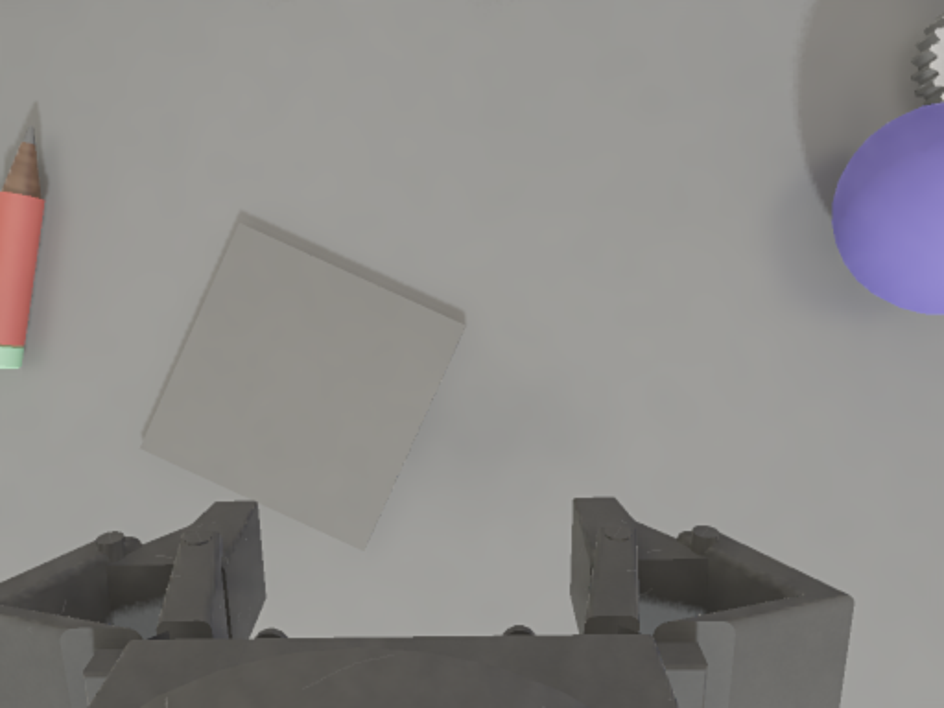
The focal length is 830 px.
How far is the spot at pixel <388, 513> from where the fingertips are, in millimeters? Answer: Close to 142 millimeters.
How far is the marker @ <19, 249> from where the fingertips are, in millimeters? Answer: Close to 210 millimeters.
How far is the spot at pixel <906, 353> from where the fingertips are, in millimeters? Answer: Close to 217 millimeters.
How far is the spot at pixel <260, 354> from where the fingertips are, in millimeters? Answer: Close to 155 millimeters.
